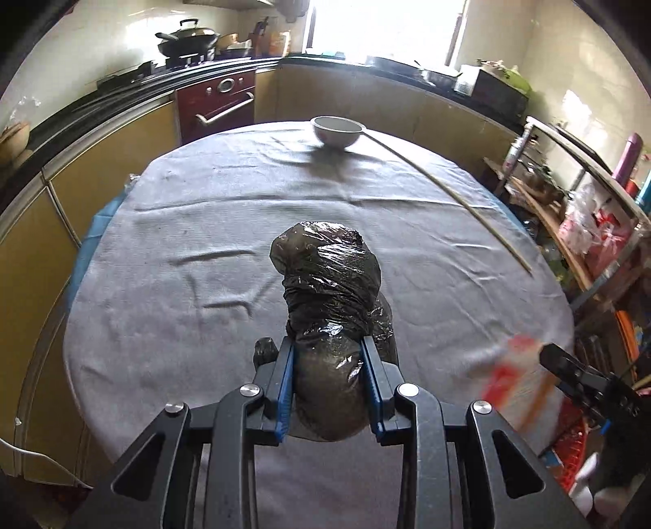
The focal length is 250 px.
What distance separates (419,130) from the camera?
1245 mm

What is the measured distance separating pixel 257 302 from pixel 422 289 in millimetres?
192

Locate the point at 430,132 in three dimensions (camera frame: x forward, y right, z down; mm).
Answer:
(1233, 643, -899)

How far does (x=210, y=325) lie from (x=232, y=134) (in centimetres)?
50.5

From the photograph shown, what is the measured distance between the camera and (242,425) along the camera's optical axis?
61 mm

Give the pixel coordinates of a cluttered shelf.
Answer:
(578,228)

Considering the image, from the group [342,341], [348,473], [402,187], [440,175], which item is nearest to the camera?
[342,341]

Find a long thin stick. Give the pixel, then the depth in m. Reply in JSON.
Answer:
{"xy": [453, 195], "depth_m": 0.457}

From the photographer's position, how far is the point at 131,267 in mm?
244

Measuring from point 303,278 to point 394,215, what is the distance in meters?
0.29

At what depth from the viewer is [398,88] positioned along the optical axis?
1.08 m

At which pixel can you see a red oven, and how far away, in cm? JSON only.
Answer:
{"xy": [216, 106], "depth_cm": 65.9}

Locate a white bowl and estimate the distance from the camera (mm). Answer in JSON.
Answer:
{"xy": [337, 130], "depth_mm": 443}

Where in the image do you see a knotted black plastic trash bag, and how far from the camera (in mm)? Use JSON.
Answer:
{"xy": [330, 281], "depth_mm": 122}

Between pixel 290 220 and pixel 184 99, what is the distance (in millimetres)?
586

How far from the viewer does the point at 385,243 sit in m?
0.33

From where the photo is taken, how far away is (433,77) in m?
1.17

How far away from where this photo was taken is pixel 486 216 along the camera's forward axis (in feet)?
1.42

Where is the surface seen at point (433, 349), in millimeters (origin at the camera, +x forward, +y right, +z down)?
(238, 114, 73)

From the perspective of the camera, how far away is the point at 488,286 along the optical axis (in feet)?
1.01

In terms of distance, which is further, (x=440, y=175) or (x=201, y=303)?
(x=440, y=175)

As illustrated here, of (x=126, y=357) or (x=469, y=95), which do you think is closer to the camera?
(x=126, y=357)

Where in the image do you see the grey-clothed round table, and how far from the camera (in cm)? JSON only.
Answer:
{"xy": [212, 228], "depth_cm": 30.1}
